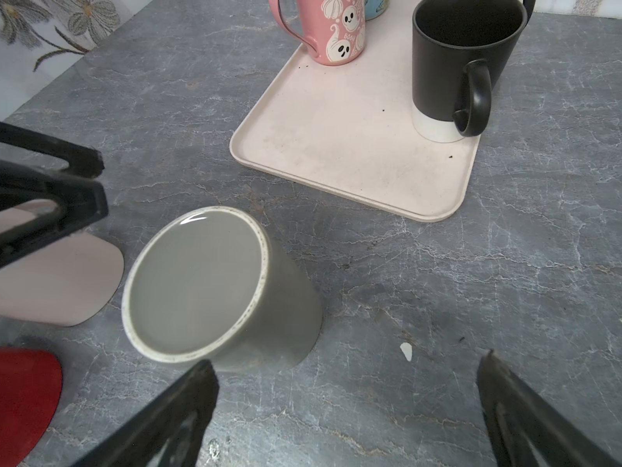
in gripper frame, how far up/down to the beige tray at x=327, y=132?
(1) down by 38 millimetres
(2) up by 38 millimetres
(2)
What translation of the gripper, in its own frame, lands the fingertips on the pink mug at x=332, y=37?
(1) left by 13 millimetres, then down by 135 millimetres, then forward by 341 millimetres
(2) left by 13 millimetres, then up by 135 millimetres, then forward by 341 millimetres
(2)
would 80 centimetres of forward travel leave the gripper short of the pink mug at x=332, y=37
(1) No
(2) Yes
(1)
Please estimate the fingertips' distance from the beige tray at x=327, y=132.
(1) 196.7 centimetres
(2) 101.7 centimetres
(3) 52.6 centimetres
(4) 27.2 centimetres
(4)
